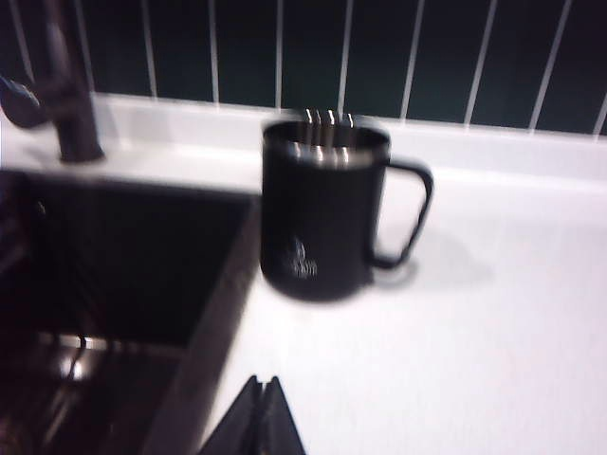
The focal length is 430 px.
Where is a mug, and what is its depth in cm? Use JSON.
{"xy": [325, 161], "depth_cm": 24.8}
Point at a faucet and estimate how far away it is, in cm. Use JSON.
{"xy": [58, 100], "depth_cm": 43.1}
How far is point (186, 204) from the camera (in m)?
0.434
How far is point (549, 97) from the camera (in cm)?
50.4
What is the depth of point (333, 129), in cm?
31.8
